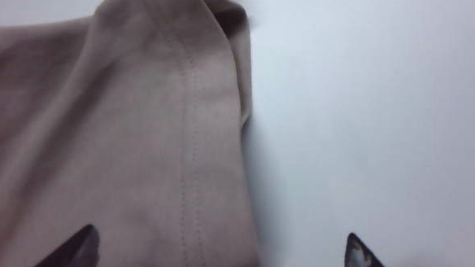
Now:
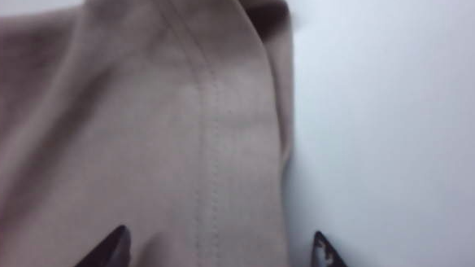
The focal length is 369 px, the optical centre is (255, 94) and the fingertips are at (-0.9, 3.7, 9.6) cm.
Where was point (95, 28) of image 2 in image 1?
[103, 31]
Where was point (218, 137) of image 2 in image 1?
[196, 107]
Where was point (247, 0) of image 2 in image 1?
[215, 7]
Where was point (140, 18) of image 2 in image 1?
[137, 22]
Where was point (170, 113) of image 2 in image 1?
[160, 93]
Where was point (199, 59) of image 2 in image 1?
[182, 52]
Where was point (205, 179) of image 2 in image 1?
[187, 136]
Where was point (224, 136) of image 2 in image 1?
[200, 106]
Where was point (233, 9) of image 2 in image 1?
[205, 13]
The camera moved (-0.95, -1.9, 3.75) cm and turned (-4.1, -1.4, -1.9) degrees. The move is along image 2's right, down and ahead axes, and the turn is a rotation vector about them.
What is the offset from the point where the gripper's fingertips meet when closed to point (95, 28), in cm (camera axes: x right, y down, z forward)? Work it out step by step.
In image 1: (103, 31)
Lens distortion: small
With the camera's turn undone = (103, 31) rotated by (4.1, 1.4, 1.9) degrees = (114, -1)
Shift in y = -1 - 28 = -29 px
Pixels from centre = -1 - 94 = -95 px
Depth = (focal length × move down - pixels from centre × move ahead) / shift = (369 × (-1.9) - (-95) × 3.75) / (-29) = (-701.1 - (-356.25)) / (-29) = -344.85 / (-29) = 11.9 cm
Right of the camera = (x - centre x) × depth / focal length = (95 - 255) × 11.9 / 369 = -5.2 cm
Down from the camera = (y - centre y) × depth / focal length = (28 - 94) × 11.9 / 369 = -2.1 cm
Offset = (right, down, depth) - fingertips = (-5.2, -2.1, 11.9) - (-0.9, 3.7, 9.6) = (-4.3, -5.8, 2.3) cm
Would the fingertips close on that exact spot? no
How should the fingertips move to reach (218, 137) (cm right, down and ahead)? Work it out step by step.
In image 1: (196, 107)
Lens distortion: small
With the camera's turn undone = (196, 107) rotated by (4.1, 1.4, 1.9) degrees = (205, 79)
Shift in y = 79 - 137 = -58 px
Pixels from centre = 79 - 94 = -15 px
Depth = (focal length × move down - pixels from centre × move ahead) / shift = (369 × (-1.9) - (-15) × 3.75) / (-58) = (-701.1 - (-56.25)) / (-58) = -644.85 / (-58) = 11.1 cm
Right of the camera = (x - centre x) × depth / focal length = (218 - 255) × 11.1 / 369 = -1.1 cm
Down from the camera = (y - centre y) × depth / focal length = (137 - 94) × 11.1 / 369 = 1.3 cm
Offset = (right, down, depth) - fingertips = (-1.1, 1.3, 11.1) - (-0.9, 3.7, 9.6) = (-0.2, -2.4, 1.5) cm
Would the fingertips close on that exact spot? no
